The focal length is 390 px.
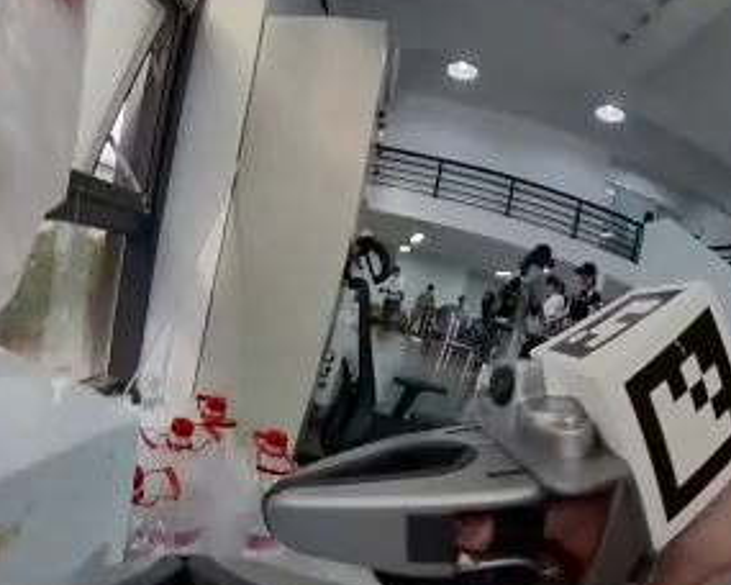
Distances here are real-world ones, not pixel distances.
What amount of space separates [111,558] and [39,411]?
0.149m

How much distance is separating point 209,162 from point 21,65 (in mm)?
1219

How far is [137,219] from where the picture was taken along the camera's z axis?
45.33 inches

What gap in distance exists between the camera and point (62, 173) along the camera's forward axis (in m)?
0.180

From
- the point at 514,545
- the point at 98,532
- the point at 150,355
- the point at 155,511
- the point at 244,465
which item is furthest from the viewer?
the point at 150,355

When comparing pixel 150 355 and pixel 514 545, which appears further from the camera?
pixel 150 355

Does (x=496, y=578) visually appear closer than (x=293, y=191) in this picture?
Yes

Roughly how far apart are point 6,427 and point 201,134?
1314mm

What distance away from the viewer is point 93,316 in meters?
1.189

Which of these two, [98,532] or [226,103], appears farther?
[226,103]

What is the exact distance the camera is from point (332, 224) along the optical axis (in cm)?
125.1

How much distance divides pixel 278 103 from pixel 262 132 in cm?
10.7

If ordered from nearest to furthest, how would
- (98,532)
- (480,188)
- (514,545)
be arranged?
(514,545), (98,532), (480,188)

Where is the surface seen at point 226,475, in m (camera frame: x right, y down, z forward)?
(-0.341, 0.490, 0.913)

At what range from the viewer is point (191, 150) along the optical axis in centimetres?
123.8

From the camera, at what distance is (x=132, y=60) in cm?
110.1

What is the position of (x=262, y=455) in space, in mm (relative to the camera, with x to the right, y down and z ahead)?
(-257, 444, 978)

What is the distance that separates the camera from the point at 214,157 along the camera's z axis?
1.239m

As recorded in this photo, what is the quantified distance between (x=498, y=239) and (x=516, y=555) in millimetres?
7536

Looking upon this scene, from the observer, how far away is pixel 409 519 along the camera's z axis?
12.6 cm

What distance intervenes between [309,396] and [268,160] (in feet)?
2.572

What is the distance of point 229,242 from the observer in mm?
1252

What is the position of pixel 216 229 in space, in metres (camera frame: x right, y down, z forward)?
(-0.474, -0.224, 1.242)
